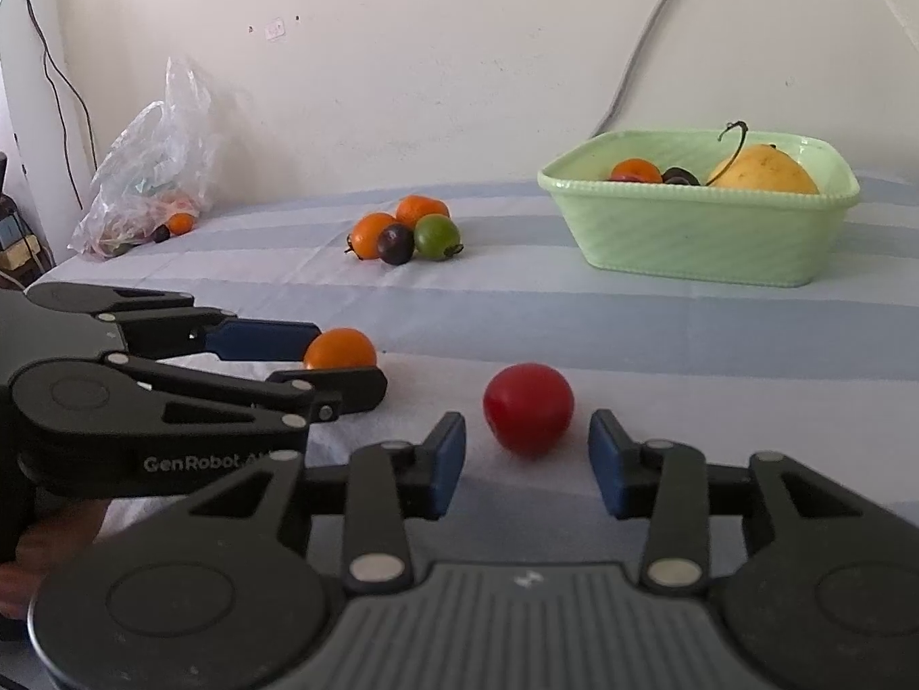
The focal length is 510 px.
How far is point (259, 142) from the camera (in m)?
0.551
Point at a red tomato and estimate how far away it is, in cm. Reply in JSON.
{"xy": [529, 408], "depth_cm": 13.8}
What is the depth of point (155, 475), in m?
0.089
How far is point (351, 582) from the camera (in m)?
0.054
